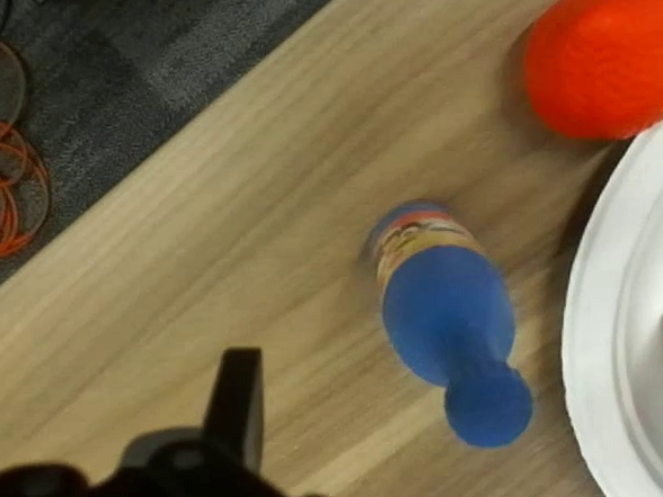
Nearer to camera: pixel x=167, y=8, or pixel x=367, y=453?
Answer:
The nearer one is pixel x=367, y=453.
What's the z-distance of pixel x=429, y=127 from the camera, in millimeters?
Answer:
It's about 257 mm away.
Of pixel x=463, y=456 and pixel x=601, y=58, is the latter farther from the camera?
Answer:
No
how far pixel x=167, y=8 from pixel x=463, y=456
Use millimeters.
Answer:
About 1193 mm.
